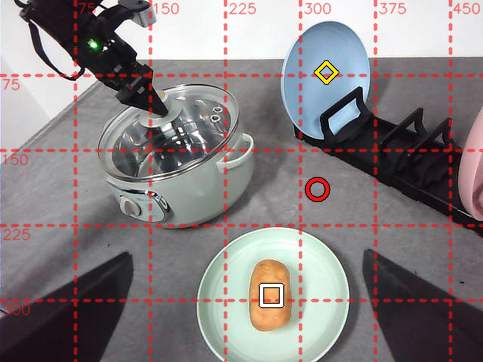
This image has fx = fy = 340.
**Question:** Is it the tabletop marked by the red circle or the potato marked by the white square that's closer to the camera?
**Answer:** potato

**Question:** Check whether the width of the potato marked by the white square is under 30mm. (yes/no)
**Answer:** no

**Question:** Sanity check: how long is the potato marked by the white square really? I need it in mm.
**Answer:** 87

